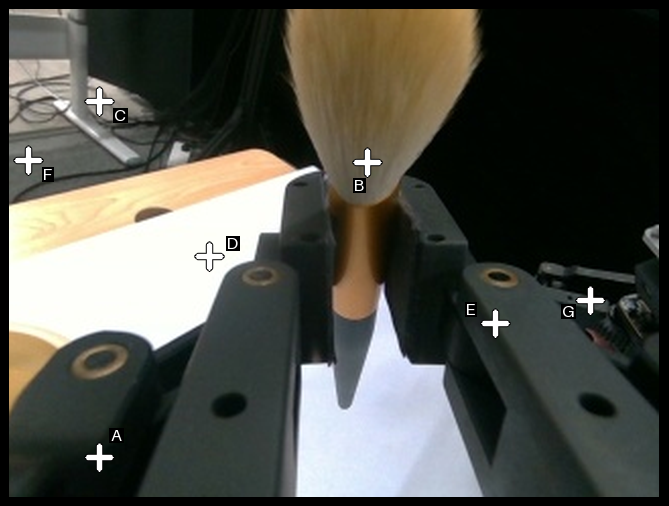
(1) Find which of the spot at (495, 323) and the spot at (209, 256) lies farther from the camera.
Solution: Looks like the spot at (209, 256).
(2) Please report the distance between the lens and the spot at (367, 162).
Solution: Maybe 3 inches.
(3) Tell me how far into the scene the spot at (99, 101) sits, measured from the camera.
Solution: 78 inches from the camera.
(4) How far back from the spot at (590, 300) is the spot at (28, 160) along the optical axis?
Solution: That's about 49 inches.
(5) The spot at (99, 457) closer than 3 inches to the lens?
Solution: yes
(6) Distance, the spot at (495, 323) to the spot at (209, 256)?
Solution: Around 15 inches.
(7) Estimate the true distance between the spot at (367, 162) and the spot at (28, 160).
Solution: Close to 71 inches.
